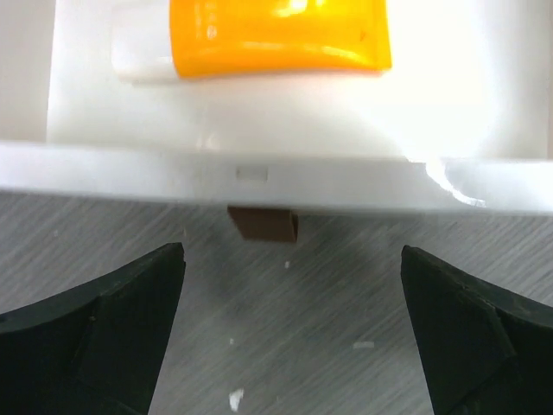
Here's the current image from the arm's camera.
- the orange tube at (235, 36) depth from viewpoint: 15.1 cm
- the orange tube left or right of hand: left
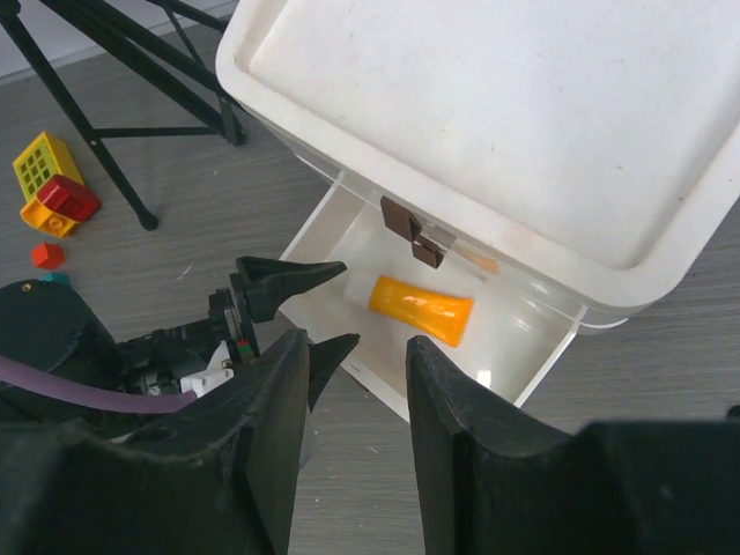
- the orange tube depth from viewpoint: 45.4 cm
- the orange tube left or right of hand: right
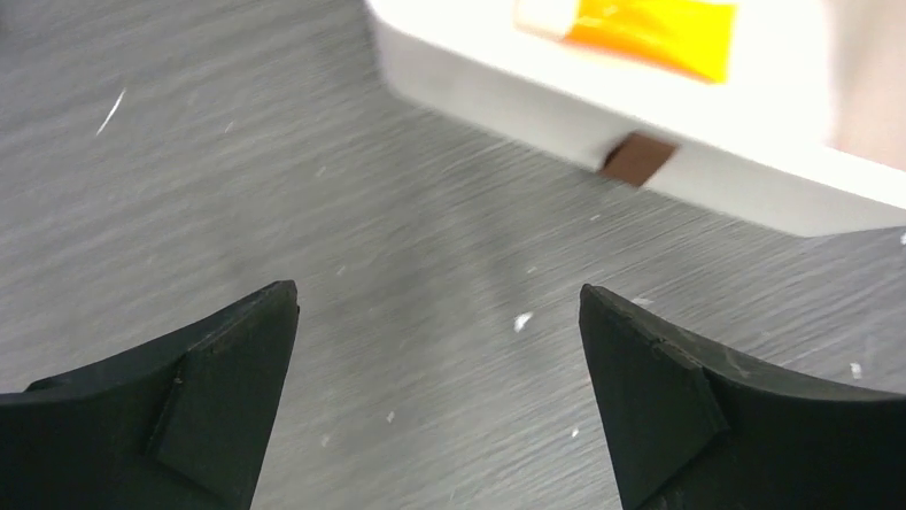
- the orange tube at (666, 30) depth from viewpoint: 25.2 cm
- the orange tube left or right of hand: right
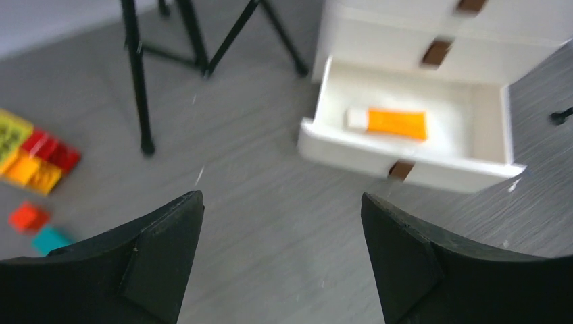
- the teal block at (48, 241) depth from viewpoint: 33.8 cm
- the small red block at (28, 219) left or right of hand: left
